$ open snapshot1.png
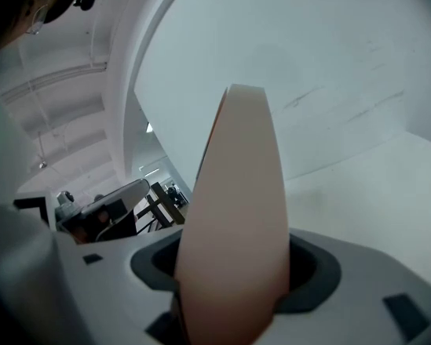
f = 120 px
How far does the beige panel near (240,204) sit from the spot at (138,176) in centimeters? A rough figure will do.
Approximately 469 centimetres.
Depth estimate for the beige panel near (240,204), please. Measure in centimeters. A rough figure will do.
The beige panel near (240,204) sits about 8 centimetres away.
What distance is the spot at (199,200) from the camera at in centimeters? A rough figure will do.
Around 9 centimetres.
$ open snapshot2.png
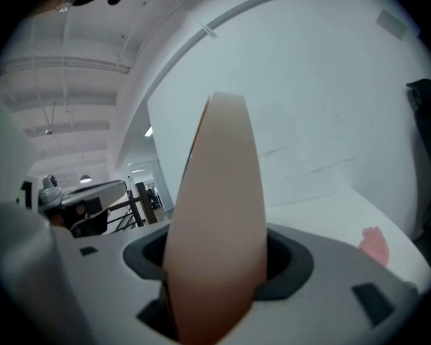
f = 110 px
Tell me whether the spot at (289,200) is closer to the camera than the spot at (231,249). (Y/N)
N.
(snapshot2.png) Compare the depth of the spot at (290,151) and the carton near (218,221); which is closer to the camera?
The carton near (218,221) is closer to the camera.
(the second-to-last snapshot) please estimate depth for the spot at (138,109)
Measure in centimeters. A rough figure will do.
129 centimetres, roughly.
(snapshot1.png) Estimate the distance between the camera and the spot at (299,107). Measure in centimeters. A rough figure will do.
Close to 33 centimetres.
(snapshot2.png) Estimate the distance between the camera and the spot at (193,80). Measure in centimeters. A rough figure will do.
Estimated at 64 centimetres.
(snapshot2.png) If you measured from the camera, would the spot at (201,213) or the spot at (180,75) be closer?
The spot at (201,213) is closer.
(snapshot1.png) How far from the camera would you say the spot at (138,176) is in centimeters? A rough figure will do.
Estimated at 387 centimetres.
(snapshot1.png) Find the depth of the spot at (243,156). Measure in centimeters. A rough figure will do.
The spot at (243,156) sits about 10 centimetres away.
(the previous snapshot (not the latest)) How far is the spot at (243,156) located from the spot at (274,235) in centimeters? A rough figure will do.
Roughly 7 centimetres in a straight line.
